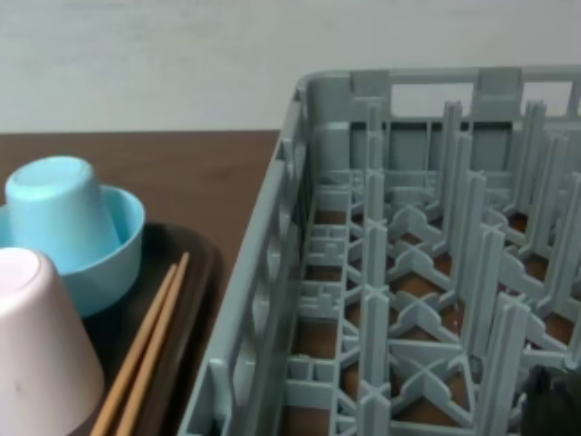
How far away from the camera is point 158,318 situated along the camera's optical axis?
1.170 feet

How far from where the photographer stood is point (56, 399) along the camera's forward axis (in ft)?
0.908

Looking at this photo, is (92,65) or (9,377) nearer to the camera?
(9,377)

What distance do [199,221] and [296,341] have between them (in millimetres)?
162

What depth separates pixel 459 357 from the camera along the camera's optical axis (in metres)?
0.312

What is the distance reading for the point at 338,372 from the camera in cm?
30.3

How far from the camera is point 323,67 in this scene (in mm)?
581

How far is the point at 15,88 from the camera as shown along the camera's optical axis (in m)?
0.617

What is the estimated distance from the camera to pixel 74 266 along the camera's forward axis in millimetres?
354

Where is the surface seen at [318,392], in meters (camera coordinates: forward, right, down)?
(0.297, 0.013, 0.087)

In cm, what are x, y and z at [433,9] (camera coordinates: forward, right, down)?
(54.9, 12.9, -19.1)

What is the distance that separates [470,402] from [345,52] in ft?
1.235

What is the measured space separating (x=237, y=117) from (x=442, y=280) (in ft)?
1.045

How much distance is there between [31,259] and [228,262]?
0.161 metres

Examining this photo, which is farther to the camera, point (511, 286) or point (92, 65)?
point (92, 65)

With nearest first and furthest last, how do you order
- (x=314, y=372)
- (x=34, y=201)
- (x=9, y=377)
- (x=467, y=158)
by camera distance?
(x=9, y=377) < (x=314, y=372) < (x=34, y=201) < (x=467, y=158)

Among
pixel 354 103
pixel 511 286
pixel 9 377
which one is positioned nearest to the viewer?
pixel 9 377

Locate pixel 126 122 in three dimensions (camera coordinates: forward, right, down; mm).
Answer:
(628, -182, -105)

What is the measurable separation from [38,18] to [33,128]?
127mm

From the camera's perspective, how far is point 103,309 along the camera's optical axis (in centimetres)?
36.3

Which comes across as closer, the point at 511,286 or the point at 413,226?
the point at 511,286

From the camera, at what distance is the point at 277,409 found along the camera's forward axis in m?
0.281
